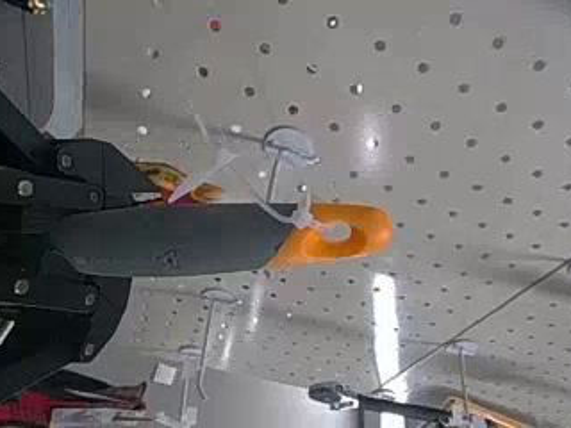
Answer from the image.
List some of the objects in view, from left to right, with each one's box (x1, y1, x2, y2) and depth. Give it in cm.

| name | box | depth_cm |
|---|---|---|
| white pegboard hook | [196, 287, 241, 401] | 39.9 |
| white pegboard hook | [262, 127, 319, 203] | 26.4 |
| black tool handle | [359, 394, 451, 428] | 36.2 |
| white pegboard hook | [446, 339, 478, 426] | 45.2 |

